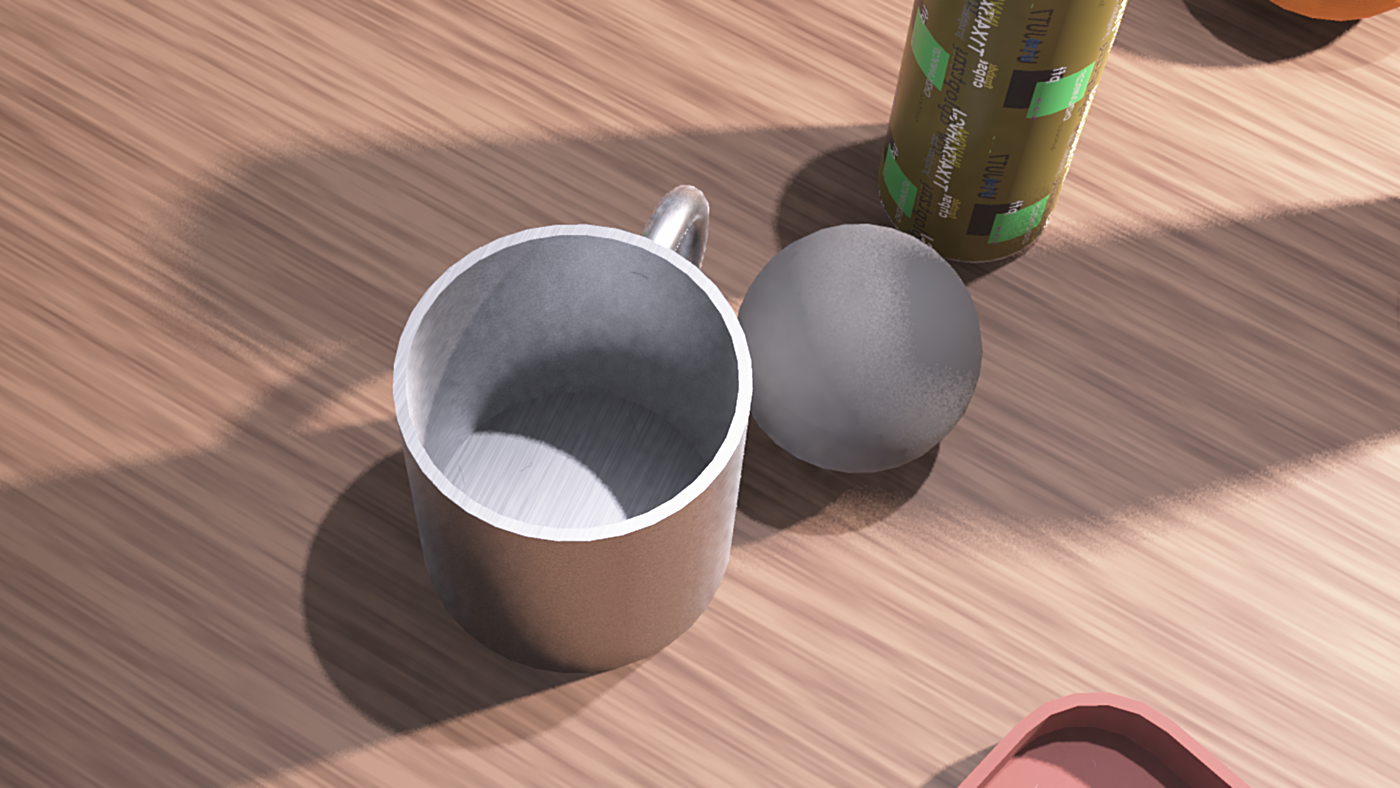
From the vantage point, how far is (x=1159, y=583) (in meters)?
0.569

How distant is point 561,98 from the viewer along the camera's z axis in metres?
0.636

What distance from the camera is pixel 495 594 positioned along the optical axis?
0.513 m

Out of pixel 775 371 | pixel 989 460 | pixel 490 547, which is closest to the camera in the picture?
pixel 490 547

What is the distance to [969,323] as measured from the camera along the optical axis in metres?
0.544

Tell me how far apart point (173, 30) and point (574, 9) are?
0.404 feet

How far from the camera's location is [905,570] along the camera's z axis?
568 mm

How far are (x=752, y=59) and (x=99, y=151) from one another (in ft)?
0.651

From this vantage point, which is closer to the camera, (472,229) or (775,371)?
(775,371)

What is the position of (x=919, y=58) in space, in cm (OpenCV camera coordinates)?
(5.8, -8.8, 55.0)

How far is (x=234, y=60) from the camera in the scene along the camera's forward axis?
637 mm

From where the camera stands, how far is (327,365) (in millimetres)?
590

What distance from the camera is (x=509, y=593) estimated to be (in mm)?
509

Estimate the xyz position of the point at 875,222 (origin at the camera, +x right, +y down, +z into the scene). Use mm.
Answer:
(52, -51, 620)

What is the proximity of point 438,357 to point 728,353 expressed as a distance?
0.074 meters

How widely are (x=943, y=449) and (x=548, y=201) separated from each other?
138 millimetres

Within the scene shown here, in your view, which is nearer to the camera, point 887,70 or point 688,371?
point 688,371
